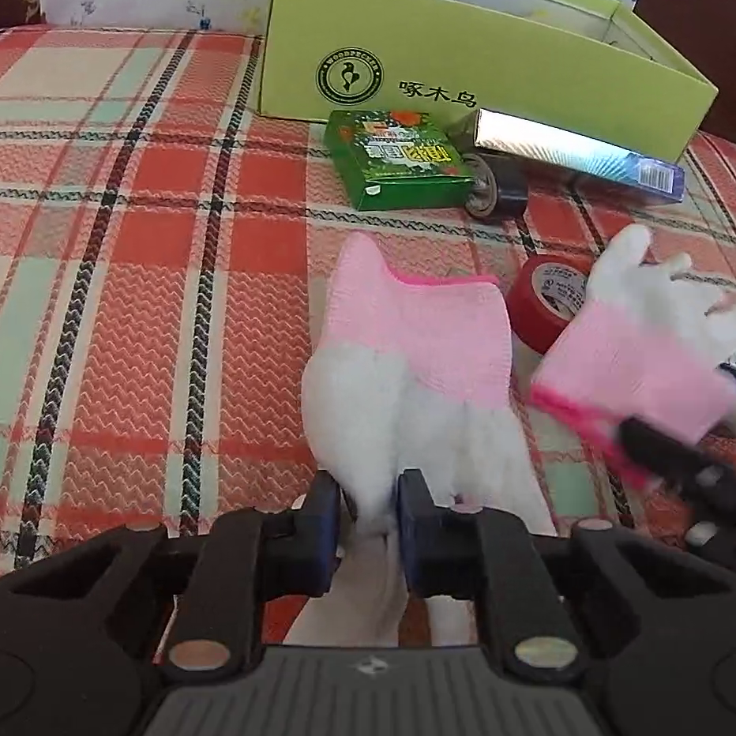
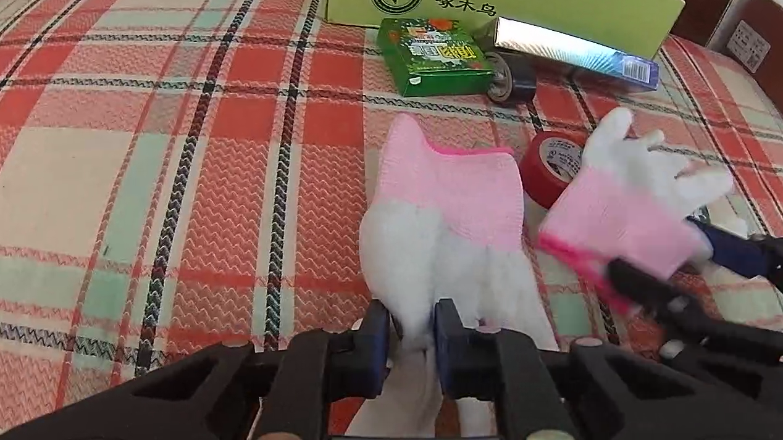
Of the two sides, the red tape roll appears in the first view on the right.
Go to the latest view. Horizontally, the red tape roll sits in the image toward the right.
